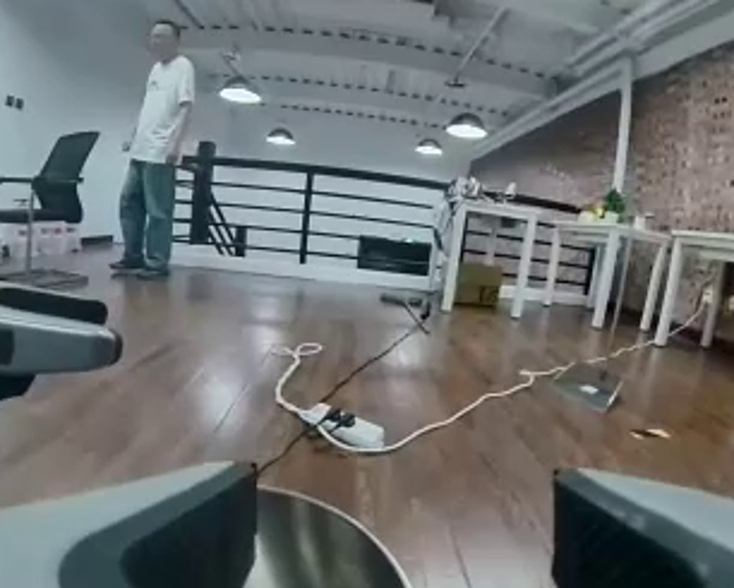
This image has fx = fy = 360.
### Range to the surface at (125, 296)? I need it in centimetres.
about 184.8 cm

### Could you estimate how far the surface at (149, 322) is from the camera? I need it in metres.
about 1.490 m

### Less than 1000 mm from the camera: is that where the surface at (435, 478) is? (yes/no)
yes

